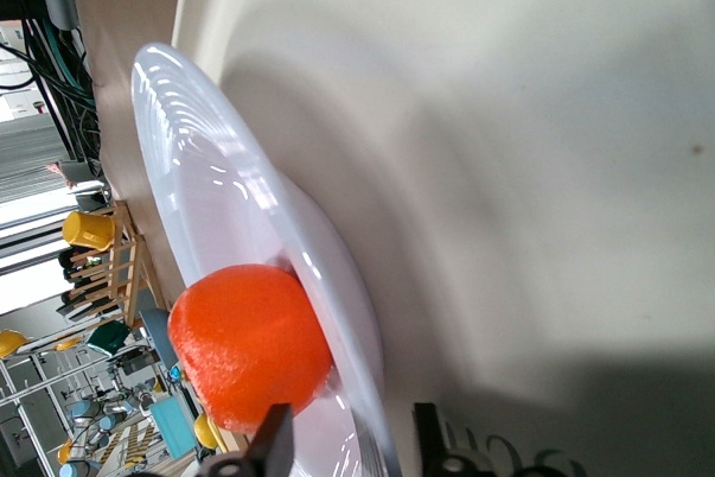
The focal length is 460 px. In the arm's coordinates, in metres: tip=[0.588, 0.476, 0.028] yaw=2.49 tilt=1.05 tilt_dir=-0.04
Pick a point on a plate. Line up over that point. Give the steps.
Plate: pixel (230, 211)
Spot straight below the gripper: (404, 392)
Error right in the image ≈ -0.125 m
Error up in the image ≈ 0.025 m
Image right, in the arm's axes = (cos(yaw), sin(yaw)) = (cos(2.49), sin(2.49)) = (-0.795, 0.606)
Image up, in the arm's axes = (-sin(yaw), cos(yaw)) = (-0.606, -0.795)
Move = error right * image right + error up * image up = -0.125 * (-0.795, 0.606) + 0.025 * (-0.606, -0.795) = (0.084, -0.096) m
Goal = tip + move = (0.588, 0.476) + (0.084, -0.096) = (0.672, 0.380) m
Length of the move = sqrt(0.084^2 + (-0.096)^2) = 0.128 m
Lined up already (within 0.02 m)? 0.128 >= 0.02, so no
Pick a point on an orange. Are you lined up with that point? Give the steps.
Orange: pixel (246, 336)
Spot straight below the gripper: (404, 392)
Error right in the image ≈ -0.045 m
Error up in the image ≈ 0.018 m
Image right, in the arm's axes = (cos(yaw), sin(yaw)) = (cos(2.49), sin(2.49)) = (-0.795, 0.606)
Image up, in the arm's axes = (-sin(yaw), cos(yaw)) = (-0.606, -0.795)
Move = error right * image right + error up * image up = -0.045 * (-0.795, 0.606) + 0.018 * (-0.606, -0.795) = (0.025, -0.042) m
Goal = tip + move = (0.588, 0.476) + (0.025, -0.042) = (0.613, 0.434) m
Length of the move = sqrt(0.025^2 + (-0.042)^2) = 0.049 m
Lined up (within 0.02 m)? 0.049 >= 0.02, so no
